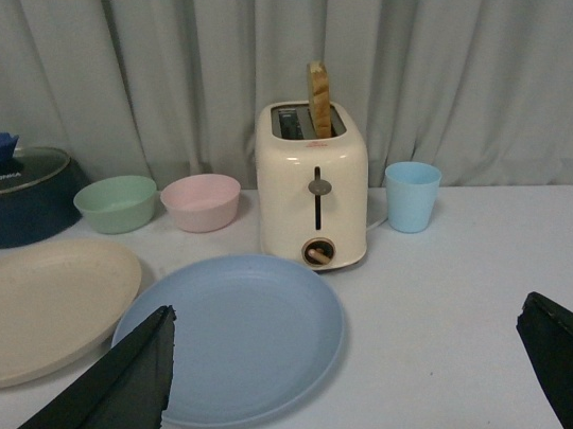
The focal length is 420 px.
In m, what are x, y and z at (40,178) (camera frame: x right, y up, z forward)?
(-0.347, 0.051, 0.600)

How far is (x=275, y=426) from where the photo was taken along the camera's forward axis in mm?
357

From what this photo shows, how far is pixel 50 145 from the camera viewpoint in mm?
692

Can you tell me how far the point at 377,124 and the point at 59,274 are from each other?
1.621 ft

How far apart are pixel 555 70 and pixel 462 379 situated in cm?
47.3

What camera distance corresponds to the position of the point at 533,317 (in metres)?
0.094

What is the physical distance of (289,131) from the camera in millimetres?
519

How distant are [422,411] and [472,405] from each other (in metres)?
0.046

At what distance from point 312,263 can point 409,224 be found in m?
0.172

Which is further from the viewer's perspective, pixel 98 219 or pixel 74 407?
pixel 98 219

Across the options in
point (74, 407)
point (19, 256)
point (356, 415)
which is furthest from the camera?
point (19, 256)

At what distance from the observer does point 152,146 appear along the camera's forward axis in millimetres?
694

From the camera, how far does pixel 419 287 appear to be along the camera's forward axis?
504 millimetres

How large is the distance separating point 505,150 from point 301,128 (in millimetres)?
364

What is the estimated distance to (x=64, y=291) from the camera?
1.694 feet

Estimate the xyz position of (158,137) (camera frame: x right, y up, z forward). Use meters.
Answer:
(-0.206, 0.125, 0.685)

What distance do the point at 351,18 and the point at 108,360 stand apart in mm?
568

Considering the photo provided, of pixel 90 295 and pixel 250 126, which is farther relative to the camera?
pixel 250 126

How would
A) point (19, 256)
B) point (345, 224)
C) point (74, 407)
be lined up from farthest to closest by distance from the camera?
point (19, 256), point (345, 224), point (74, 407)

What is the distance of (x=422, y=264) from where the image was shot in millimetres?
542

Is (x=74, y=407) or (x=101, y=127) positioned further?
(x=101, y=127)

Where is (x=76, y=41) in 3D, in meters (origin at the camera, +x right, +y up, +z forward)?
(-0.292, 0.241, 0.590)

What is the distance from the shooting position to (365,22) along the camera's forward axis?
0.554 meters
